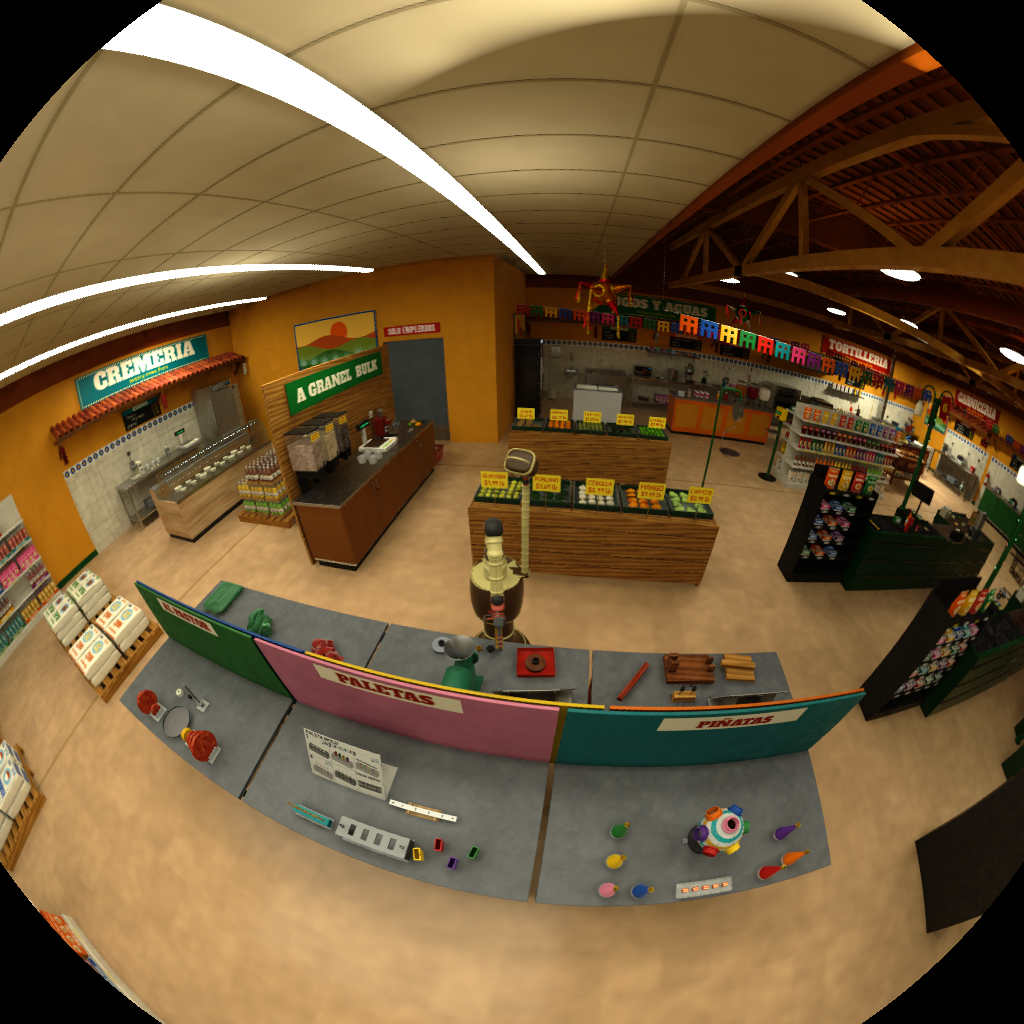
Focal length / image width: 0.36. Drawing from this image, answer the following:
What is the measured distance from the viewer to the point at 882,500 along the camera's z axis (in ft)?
17.465

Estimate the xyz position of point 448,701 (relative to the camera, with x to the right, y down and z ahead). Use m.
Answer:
(-0.250, 0.746, 1.329)

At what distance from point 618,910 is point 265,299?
427.76 inches

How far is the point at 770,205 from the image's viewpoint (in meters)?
3.436

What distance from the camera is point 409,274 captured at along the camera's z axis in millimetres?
5856

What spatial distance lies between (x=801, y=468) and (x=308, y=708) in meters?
7.849

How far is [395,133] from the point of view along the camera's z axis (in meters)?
1.094

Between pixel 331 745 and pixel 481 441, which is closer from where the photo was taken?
pixel 331 745

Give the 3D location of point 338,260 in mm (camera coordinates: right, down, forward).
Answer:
(-2648, -3838, 4373)

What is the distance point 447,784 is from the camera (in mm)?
1420

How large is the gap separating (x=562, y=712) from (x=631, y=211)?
12.864 feet

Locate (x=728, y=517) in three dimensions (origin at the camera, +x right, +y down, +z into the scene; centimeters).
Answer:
(320.4, 8.1, 489.7)

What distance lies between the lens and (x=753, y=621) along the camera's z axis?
10.416 ft

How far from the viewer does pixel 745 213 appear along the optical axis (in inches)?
143.76

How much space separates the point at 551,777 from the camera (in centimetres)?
209.1

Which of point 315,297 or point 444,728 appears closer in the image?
point 444,728

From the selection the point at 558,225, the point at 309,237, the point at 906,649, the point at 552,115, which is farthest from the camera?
the point at 558,225

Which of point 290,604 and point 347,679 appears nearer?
point 347,679

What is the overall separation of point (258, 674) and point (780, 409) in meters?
7.851

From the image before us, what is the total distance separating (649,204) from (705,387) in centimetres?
811.7

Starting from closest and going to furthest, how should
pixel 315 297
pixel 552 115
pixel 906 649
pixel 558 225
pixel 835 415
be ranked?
pixel 552 115 → pixel 906 649 → pixel 558 225 → pixel 835 415 → pixel 315 297

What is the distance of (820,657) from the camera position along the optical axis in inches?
103.33

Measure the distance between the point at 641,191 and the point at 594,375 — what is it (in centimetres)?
790.5
